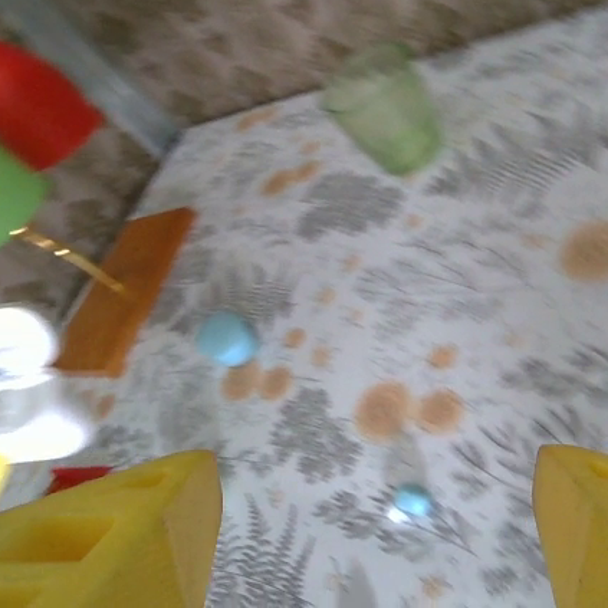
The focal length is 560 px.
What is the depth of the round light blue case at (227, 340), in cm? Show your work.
Actual size ≈ 4.2 cm
Opposite edges: (214, 359), (244, 317)
Size in the image = √((244 - 214)² + (359 - 317)²) = 52 px
Depth = focal length · actual size / size in the image = 560 · 4.2 / 52 = 45.2 cm
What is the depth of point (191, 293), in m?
0.579
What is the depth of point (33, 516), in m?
0.069
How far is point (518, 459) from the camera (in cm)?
30.9
